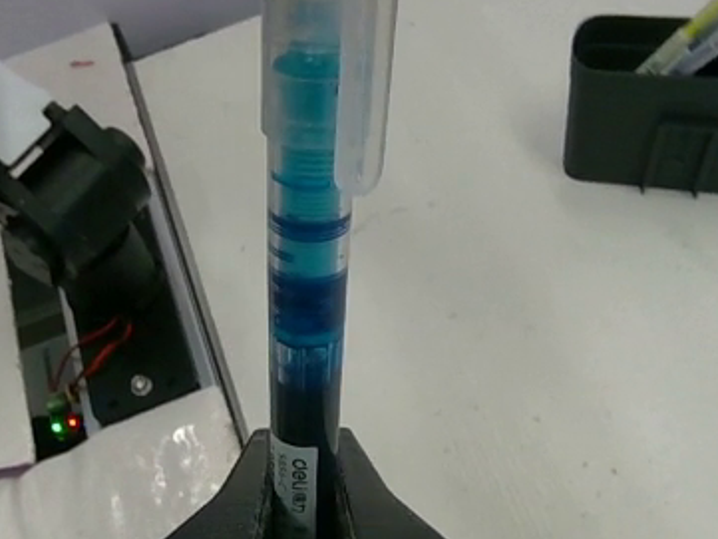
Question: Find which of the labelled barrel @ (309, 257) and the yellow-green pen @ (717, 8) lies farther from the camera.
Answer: yellow-green pen

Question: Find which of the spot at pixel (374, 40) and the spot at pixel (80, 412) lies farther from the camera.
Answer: spot at pixel (80, 412)

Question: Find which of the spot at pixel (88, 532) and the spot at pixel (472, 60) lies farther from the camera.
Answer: spot at pixel (472, 60)

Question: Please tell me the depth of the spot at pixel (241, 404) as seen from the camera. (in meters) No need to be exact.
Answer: 0.48

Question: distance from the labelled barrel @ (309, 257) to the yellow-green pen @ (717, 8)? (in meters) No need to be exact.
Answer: 0.46

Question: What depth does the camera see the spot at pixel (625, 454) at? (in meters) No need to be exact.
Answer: 0.44

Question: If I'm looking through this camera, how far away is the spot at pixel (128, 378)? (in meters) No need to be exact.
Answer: 0.49

